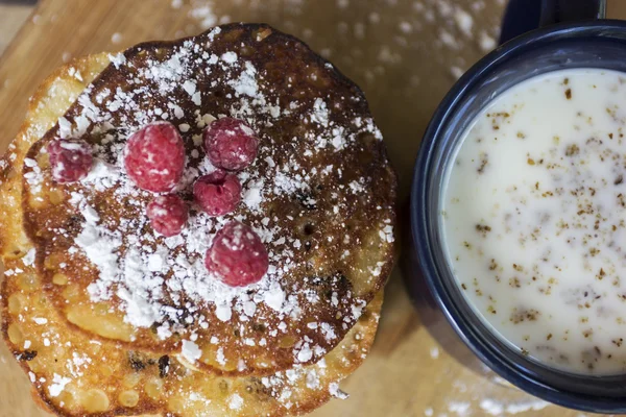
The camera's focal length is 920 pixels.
What's the range from the camera to the red raspberry seen at (155, 156)? Answer: 23.9 centimetres or so.
Width of the golden pancake seen at (282, 202) please. Answer: 9.7 centimetres, roughly.
Is the red raspberry seen at (155, 156)'s width bigger than 3.9 centimetres? Answer: No.
Checking: how far is the golden pancake seen at (282, 202) from my camera right now? Answer: It's roughly 26.2 centimetres from the lens.
